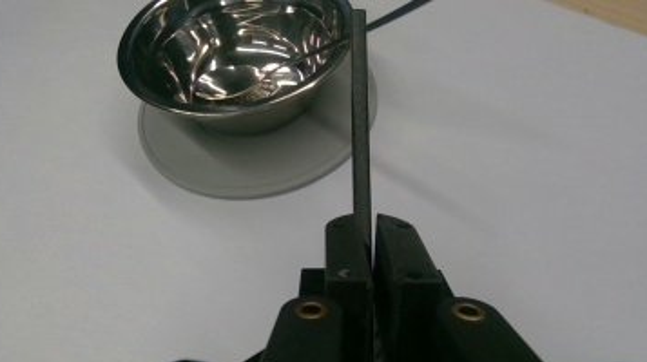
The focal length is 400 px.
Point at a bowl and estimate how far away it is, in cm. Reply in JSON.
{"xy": [187, 37], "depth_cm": 26.1}
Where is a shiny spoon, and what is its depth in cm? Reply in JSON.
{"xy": [236, 82], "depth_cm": 26.3}
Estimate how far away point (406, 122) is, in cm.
25.1
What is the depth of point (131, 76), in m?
0.212
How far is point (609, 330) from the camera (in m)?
0.178
